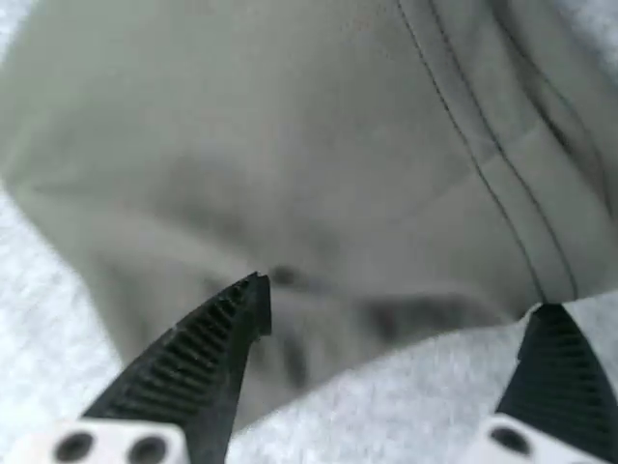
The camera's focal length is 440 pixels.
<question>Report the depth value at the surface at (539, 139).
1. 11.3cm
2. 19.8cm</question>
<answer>1</answer>
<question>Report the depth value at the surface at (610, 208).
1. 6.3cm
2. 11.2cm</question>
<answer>2</answer>
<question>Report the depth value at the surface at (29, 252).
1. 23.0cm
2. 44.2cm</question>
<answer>1</answer>
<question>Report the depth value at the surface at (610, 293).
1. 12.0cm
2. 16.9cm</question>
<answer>1</answer>
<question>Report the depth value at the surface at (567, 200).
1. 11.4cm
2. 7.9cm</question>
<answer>1</answer>
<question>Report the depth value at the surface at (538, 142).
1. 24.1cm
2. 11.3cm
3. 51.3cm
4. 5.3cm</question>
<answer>2</answer>
